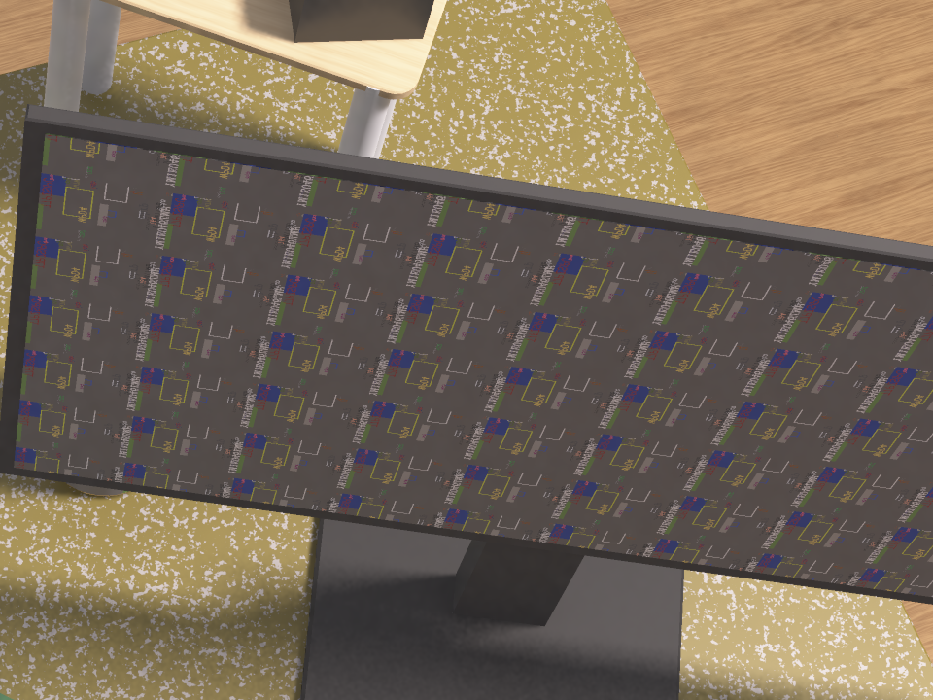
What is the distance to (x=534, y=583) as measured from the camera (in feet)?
5.331

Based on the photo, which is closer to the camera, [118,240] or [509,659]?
[118,240]

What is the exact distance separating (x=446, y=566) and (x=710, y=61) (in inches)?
50.07

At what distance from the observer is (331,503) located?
152.2 cm

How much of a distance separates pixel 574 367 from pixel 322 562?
0.359 meters

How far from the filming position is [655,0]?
2.883 meters

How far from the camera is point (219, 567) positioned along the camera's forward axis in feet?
5.484

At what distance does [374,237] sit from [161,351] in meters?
0.163

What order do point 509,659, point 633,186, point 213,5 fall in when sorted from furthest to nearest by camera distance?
point 633,186 > point 509,659 > point 213,5

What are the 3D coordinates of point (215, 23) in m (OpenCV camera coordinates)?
(-0.137, -0.177, 1.562)

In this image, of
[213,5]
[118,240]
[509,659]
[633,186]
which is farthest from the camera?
[633,186]

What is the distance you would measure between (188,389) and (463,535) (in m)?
0.207

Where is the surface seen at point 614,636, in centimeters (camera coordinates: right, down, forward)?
(8.7, 16.8, 168.6)

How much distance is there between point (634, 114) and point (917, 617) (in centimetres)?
91.6

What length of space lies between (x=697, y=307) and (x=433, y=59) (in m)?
0.591

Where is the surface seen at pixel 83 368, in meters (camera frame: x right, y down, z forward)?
(-0.187, 0.009, 1.402)

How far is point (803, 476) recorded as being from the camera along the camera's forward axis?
57.10 inches

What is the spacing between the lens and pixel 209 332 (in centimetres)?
135.8

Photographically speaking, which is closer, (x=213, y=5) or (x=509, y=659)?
(x=213, y=5)

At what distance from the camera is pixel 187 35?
182.8cm

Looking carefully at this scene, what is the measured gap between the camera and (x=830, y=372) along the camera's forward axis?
1347mm

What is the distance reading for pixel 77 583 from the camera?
5.419 feet
